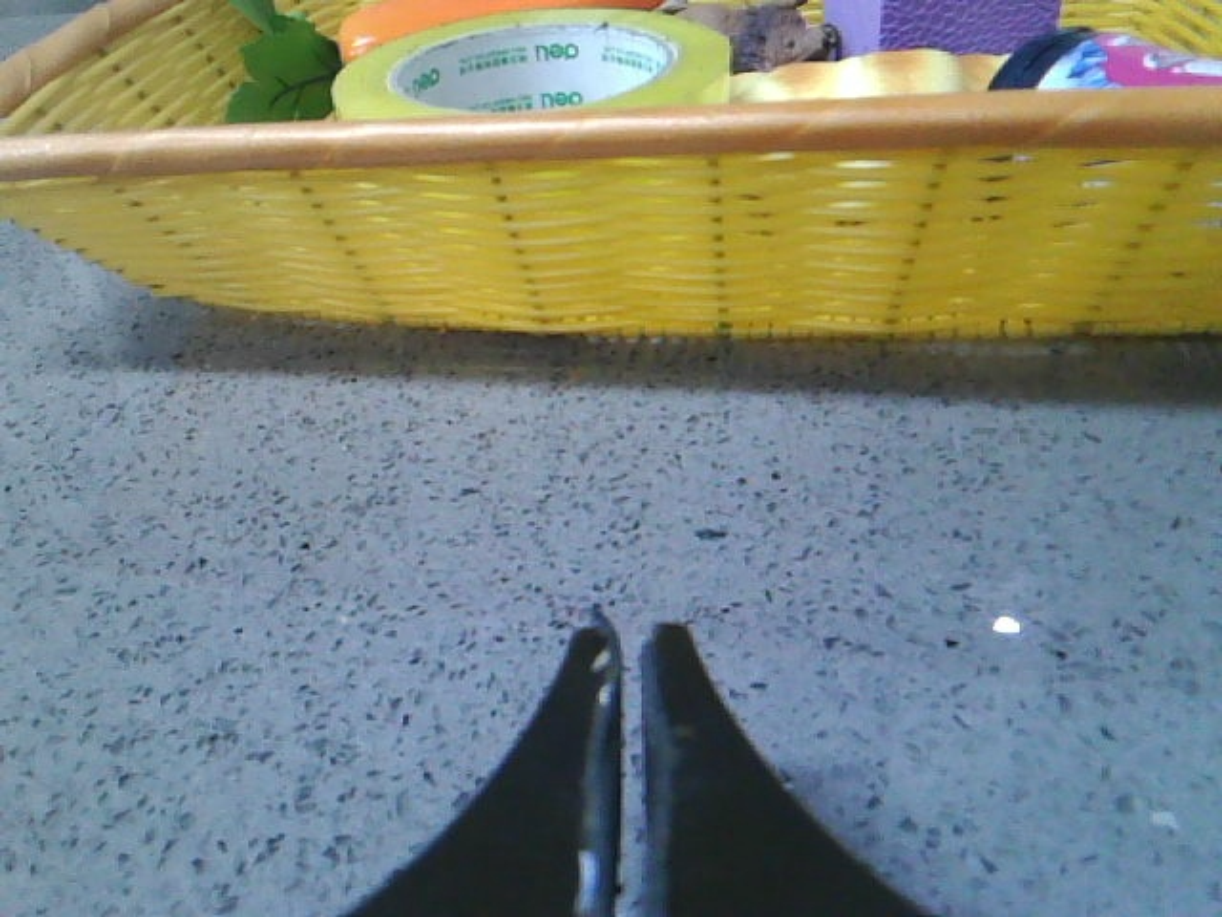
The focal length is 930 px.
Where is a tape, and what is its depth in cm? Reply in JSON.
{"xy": [545, 58], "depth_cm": 30.3}
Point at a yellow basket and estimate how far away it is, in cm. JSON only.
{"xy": [965, 214], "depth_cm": 18.6}
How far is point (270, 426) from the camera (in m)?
0.23
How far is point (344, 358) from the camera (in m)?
0.26
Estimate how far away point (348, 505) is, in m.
0.21
